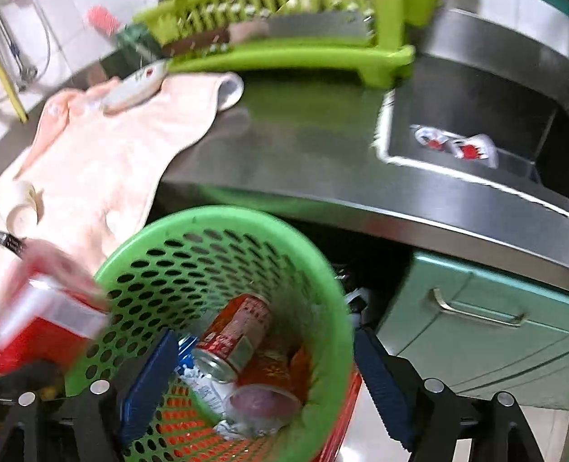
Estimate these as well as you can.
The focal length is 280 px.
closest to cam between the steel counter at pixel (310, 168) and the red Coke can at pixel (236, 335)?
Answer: The steel counter
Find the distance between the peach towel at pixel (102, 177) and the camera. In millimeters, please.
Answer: Roughly 293 millimeters
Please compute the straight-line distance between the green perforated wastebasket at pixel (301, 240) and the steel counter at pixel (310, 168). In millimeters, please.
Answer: Roughly 67 millimeters
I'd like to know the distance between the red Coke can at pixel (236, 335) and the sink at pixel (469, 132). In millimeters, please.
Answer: Roughly 360 millimeters
